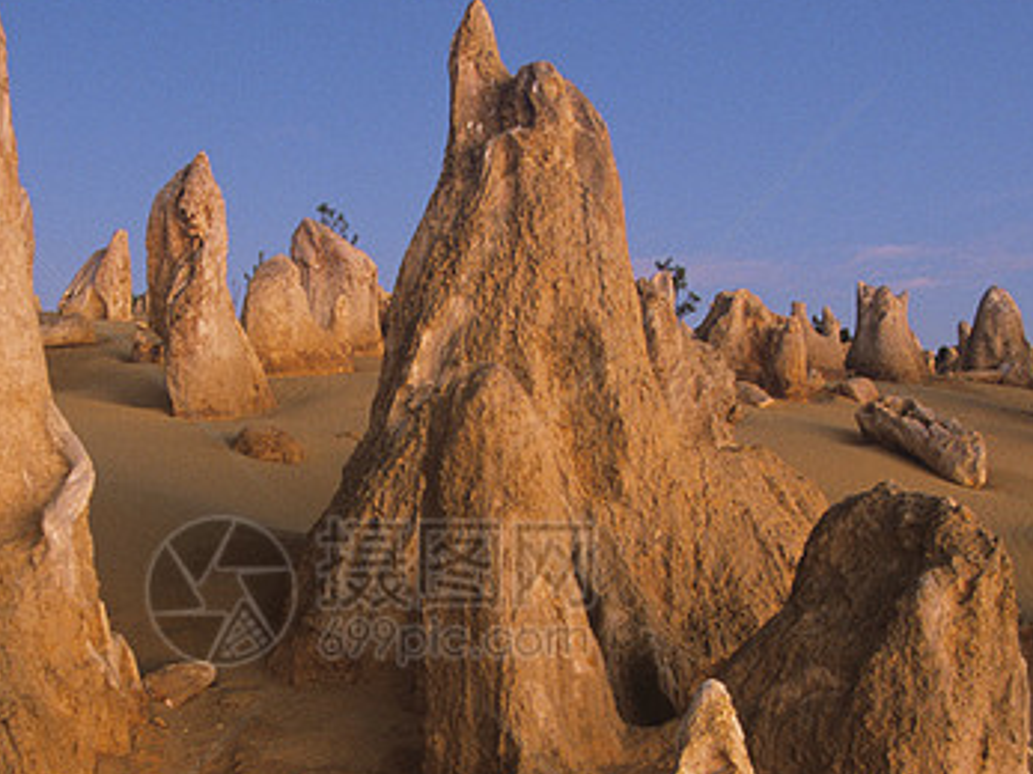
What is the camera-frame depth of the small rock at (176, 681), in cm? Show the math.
Edges: (149, 699), (214, 665)
Real span parallel to the image plane ≈ 35.9 cm
Span in the image = √((214 − 149)² + (699 − 665)²) = 73 px
Focal length ≈ 1410 px
Depth = focal length × real span / span in the image = 1410 × 35.9 / 73 = 693.4 cm
